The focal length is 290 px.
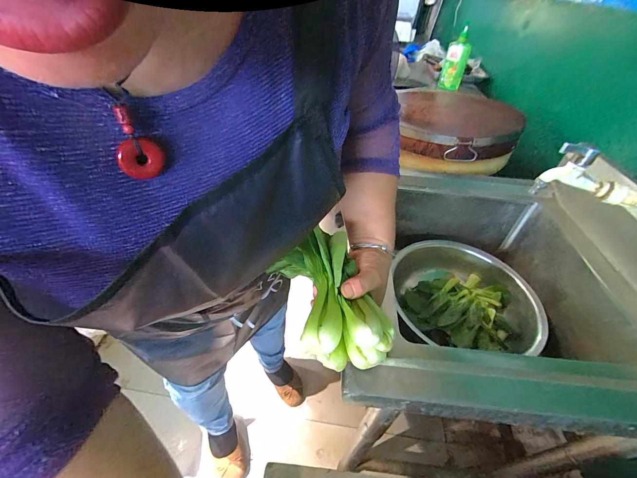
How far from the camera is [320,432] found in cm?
100.3

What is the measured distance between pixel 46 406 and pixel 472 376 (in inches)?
17.79

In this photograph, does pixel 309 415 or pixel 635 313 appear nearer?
pixel 635 313

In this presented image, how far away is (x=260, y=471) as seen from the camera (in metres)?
0.947

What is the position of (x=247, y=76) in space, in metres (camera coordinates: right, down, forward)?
(-0.047, -0.107, 0.191)

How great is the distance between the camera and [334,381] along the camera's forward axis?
1.093m

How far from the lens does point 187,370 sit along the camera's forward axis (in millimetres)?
576

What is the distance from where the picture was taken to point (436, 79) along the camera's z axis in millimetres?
1427

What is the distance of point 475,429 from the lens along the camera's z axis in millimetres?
1003

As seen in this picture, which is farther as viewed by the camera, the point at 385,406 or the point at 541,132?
the point at 541,132

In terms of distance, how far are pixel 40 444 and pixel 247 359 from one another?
3.235 feet

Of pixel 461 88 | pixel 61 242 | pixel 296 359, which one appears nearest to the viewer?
pixel 61 242

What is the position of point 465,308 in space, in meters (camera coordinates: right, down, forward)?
(0.353, 0.166, 0.700)

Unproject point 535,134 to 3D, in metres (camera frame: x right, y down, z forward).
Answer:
(0.808, -0.389, 1.083)

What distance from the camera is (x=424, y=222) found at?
2.717 ft

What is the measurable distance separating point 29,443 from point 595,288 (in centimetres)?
82.6

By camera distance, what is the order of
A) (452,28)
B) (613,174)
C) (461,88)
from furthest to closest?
(452,28) > (461,88) > (613,174)

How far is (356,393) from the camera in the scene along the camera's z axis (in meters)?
0.381

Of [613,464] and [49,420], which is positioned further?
[613,464]

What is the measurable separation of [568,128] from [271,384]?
1.348 metres

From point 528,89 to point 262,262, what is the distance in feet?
4.540

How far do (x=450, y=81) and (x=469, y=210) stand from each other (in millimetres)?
820

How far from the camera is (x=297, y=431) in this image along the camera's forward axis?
1.018 meters
